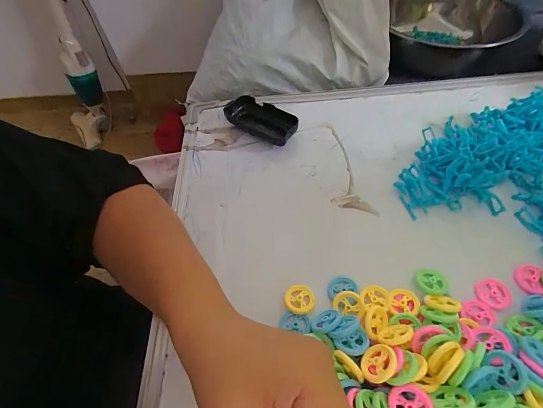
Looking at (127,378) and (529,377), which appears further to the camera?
(127,378)

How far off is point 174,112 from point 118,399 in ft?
3.187

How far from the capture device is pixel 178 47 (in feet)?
3.237

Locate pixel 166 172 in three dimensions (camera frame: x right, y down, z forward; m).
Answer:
(-0.241, -0.073, 0.681)

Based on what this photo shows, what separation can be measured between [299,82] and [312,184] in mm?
384

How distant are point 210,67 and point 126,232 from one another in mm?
575

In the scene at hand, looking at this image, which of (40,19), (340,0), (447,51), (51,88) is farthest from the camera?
(51,88)

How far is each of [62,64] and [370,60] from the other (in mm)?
1056

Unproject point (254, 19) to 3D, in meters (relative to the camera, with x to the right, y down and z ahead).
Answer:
(-0.038, -0.400, 0.643)

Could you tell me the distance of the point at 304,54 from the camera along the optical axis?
2.419ft

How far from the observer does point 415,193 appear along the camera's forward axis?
1.169 feet

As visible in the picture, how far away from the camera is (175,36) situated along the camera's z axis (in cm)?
95.0

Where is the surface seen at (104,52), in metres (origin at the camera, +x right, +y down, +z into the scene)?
(-0.614, -0.555, 1.088)

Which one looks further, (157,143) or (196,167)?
(157,143)

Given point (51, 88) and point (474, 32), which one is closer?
point (474, 32)

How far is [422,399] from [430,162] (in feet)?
0.857

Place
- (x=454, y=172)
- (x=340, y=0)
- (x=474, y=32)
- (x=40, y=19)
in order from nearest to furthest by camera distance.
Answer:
(x=454, y=172)
(x=340, y=0)
(x=474, y=32)
(x=40, y=19)

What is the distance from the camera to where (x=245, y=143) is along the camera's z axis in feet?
1.413

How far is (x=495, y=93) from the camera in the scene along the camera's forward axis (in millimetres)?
481

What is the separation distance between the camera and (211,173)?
1.311 ft

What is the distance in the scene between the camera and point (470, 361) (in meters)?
0.219

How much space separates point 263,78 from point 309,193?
0.407 meters

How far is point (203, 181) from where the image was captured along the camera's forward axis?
39.7 centimetres
